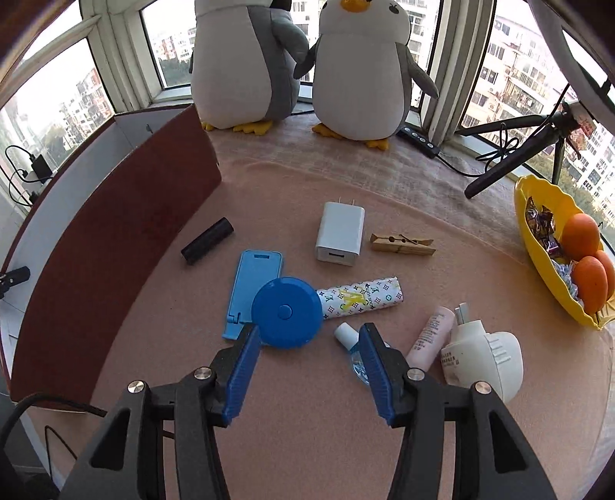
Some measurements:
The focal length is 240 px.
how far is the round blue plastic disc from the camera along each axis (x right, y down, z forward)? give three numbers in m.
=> (-0.014, 0.029, 0.158)
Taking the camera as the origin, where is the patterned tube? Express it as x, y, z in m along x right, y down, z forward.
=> (0.053, 0.020, 0.174)
